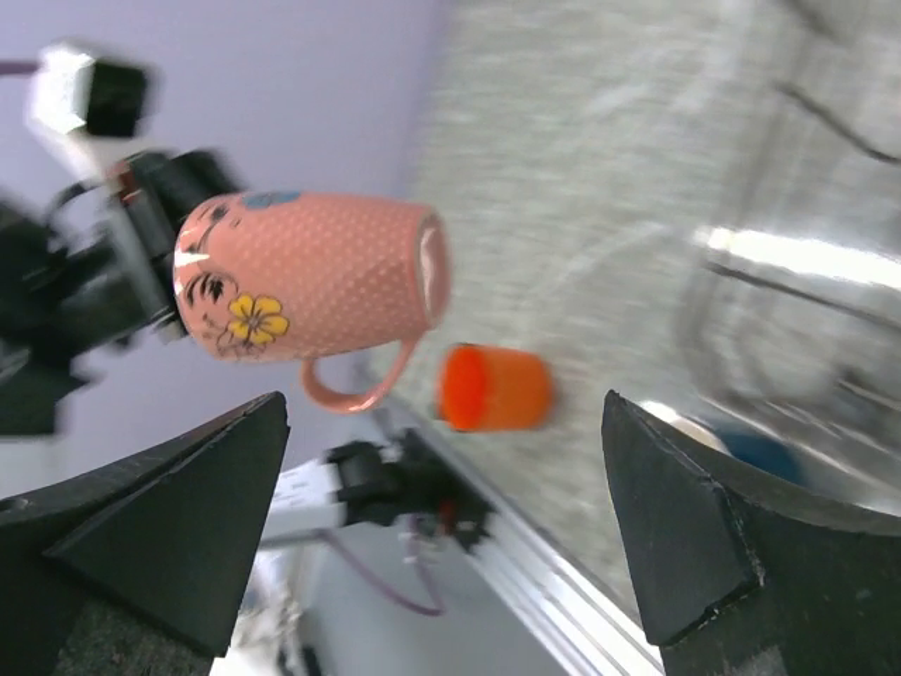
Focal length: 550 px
How far must you still advance to be level with the orange cup? (Unit: millimetres)
Answer: Looking down the gripper's axis, the fingertips are behind the orange cup by 210 millimeters.
How far forward until the jaws are level with the handle at (339,402)? (Unit: millimetres)
Answer: Depth-wise, along the approach, the handle at (339,402) lies in front of the fingers by 72 millimeters.
Tell me how far the end effector's fingertips are from the orange mug at (286,275). (Unit: millimetres)
Answer: Straight-line range from the fingertips to the orange mug at (286,275): 112 millimeters.
Which way should the end effector shift to line up with the handle at (339,402), left or right?
Answer: Relative to the gripper, the handle at (339,402) is on the left.
